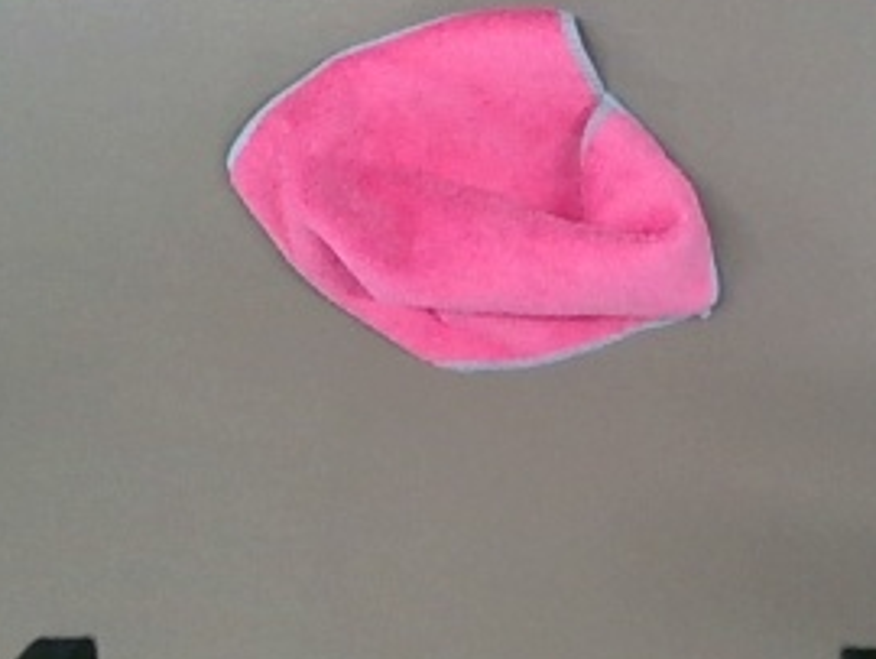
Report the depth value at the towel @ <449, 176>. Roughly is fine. The towel @ <449, 176> sits about 0.56 meters away.
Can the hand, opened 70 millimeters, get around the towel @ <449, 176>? no
